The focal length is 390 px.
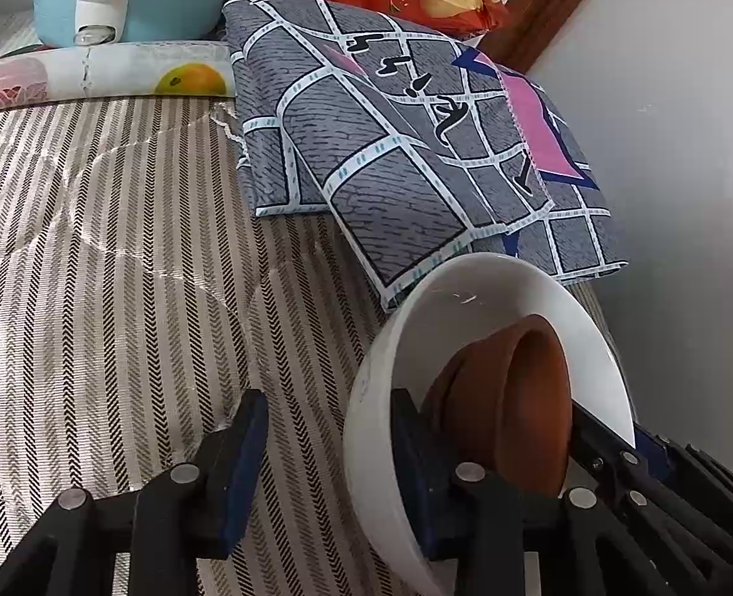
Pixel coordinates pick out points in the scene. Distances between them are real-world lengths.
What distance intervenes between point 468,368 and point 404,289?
0.032 metres

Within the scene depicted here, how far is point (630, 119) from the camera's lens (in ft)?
1.046

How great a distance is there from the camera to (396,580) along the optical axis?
0.115 meters

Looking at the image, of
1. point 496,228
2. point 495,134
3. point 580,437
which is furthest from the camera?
point 495,134

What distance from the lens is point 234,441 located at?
0.280 feet

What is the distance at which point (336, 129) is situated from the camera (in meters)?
0.129

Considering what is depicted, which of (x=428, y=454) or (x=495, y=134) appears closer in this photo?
(x=428, y=454)

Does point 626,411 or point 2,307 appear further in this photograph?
point 626,411

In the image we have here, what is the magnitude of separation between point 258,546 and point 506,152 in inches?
9.61

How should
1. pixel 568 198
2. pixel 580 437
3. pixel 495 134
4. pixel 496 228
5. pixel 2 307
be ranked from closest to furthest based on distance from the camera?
pixel 2 307, pixel 580 437, pixel 496 228, pixel 495 134, pixel 568 198

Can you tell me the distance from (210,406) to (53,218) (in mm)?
106

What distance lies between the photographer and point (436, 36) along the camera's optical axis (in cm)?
19.7

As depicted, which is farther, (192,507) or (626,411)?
(626,411)

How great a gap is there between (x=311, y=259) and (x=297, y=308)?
2.7cm

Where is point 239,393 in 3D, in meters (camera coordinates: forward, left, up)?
(0.127, 0.044, -0.034)

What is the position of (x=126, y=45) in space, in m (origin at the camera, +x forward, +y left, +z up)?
(0.143, 0.124, 0.138)

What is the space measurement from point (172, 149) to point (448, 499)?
0.185 m

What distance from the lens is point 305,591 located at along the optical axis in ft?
0.332

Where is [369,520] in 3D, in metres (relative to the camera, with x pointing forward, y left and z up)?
(0.085, -0.002, -0.055)

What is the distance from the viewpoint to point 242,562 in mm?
98

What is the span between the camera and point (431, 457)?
8.2 centimetres

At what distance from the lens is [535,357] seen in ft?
0.419

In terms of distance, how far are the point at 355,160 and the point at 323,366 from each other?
3.01 inches
